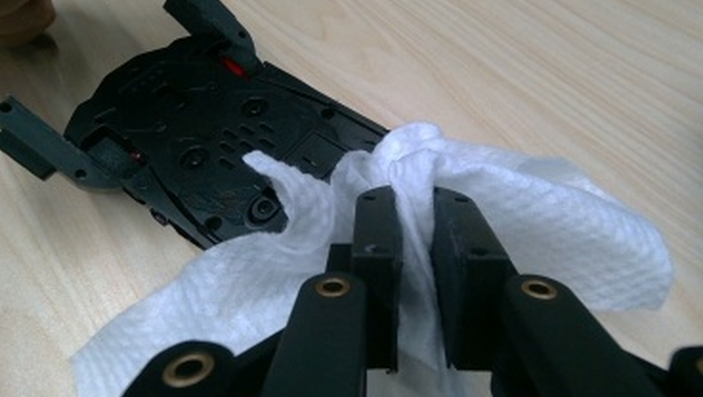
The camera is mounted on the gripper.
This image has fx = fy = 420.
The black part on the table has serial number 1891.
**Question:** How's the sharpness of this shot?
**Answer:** A bit soft and grainy

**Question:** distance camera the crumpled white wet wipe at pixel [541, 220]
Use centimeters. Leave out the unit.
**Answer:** 10.0

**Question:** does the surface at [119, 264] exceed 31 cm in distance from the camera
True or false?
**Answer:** False

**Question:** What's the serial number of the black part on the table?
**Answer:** Its serial number is 1891.

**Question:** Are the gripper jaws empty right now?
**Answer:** No, they're pinching a white cloth.

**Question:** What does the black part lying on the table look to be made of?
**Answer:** It looks like molded black plastic.

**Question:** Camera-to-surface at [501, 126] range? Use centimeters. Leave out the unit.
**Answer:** 18.5

